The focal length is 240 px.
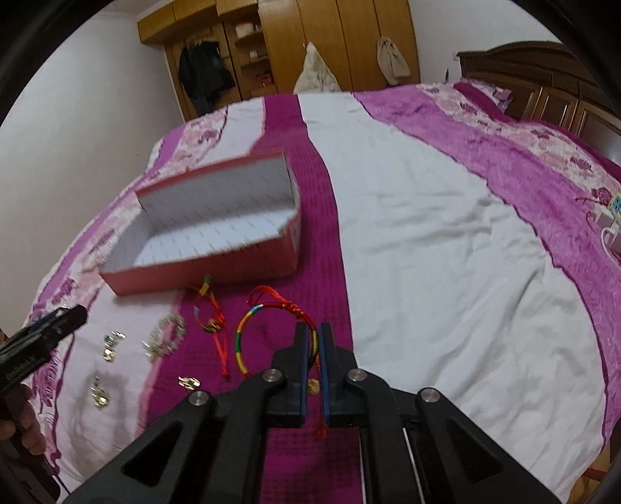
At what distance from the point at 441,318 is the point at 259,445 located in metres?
0.171

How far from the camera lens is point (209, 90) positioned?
6.863ft

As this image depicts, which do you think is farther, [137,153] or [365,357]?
[137,153]

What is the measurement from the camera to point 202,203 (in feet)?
1.139

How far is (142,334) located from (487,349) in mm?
326

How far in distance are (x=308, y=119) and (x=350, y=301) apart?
0.959 m

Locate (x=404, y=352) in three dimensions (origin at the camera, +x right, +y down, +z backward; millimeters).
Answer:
(68, 61, -157)

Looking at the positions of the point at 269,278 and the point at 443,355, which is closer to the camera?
the point at 443,355

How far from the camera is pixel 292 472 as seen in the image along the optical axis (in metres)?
0.110

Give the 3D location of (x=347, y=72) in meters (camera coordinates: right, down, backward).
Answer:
(0.380, -2.027, -1.810)

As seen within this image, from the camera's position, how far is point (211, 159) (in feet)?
2.137

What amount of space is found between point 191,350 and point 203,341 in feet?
0.047

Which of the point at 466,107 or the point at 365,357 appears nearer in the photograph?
the point at 365,357

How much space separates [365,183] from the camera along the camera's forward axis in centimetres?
34.4

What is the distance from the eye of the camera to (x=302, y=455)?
11.8 centimetres

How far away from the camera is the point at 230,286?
0.240 meters

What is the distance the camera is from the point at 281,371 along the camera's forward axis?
0.240ft
